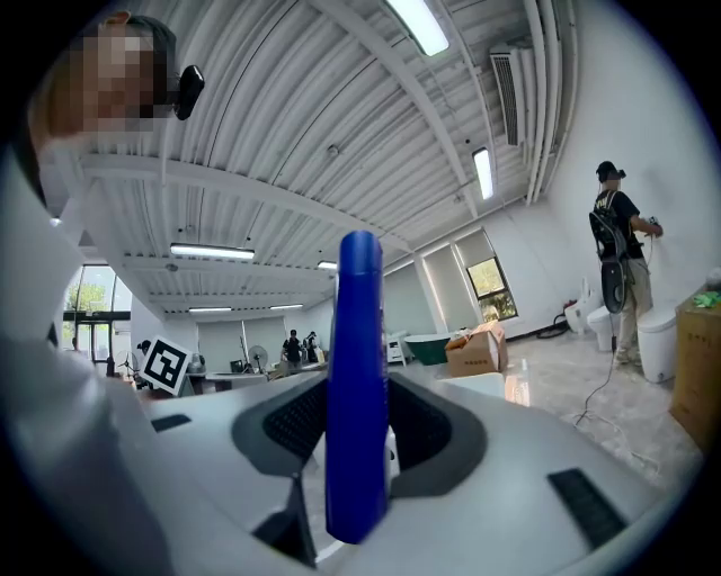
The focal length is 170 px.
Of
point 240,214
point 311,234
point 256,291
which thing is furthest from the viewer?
point 256,291

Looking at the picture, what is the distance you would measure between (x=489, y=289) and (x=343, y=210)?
356.7cm

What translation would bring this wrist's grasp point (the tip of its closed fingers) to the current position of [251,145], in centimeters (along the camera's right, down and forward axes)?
(-104.2, -141.3, 104.3)

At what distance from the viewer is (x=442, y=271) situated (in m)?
4.048

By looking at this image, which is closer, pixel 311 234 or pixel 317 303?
pixel 311 234

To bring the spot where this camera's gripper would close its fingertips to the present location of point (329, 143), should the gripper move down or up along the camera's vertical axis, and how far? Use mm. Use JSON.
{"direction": "up", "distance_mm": 1534}

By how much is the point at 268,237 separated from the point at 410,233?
2.962 meters

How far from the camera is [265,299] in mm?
4977

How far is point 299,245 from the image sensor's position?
3069mm

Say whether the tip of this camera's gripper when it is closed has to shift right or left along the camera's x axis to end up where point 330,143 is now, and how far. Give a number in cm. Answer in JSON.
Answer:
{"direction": "left", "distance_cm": 31.7}

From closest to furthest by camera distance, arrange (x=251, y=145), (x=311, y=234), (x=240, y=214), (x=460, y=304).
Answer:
(x=251, y=145)
(x=240, y=214)
(x=311, y=234)
(x=460, y=304)

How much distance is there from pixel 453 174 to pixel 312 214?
220.3 centimetres

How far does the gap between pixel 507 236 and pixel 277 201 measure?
4364mm

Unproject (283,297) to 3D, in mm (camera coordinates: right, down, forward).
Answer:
(-2618, 296, 5311)

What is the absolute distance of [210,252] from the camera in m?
1.853

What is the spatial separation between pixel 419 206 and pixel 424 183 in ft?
1.875

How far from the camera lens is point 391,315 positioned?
496.4 centimetres

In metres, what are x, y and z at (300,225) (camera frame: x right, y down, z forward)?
(-0.995, -1.012, 2.533)

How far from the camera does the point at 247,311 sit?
5.151 m

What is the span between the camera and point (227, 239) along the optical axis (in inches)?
87.82

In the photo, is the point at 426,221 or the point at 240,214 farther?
the point at 426,221

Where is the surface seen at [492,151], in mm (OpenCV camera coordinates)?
(1846, -1950, 1642)

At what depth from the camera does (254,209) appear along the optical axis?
1.923m

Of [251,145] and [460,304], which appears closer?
[251,145]

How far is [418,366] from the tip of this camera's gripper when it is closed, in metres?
4.148

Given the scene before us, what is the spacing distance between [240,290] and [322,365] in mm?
3367

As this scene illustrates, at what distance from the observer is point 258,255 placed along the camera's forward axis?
2968 millimetres
